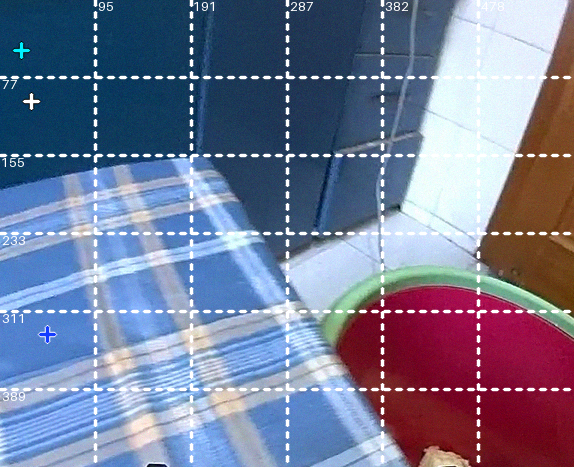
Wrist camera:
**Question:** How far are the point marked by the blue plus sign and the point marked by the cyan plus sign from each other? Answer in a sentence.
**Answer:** Between the point marked by the blue plus sign and the point marked by the cyan plus sign, the distance is 44.7 centimetres.

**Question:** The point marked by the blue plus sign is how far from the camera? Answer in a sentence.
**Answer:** The camera's distance to the point marked by the blue plus sign comes out to 21.1 centimetres.

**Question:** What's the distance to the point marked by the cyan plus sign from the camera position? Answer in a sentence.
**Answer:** Measured from the camera, the point marked by the cyan plus sign is 49.4 centimetres away.

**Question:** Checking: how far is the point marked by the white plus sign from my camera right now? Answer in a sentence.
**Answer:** The point marked by the white plus sign has a depth from the camera of 53.8 centimetres.

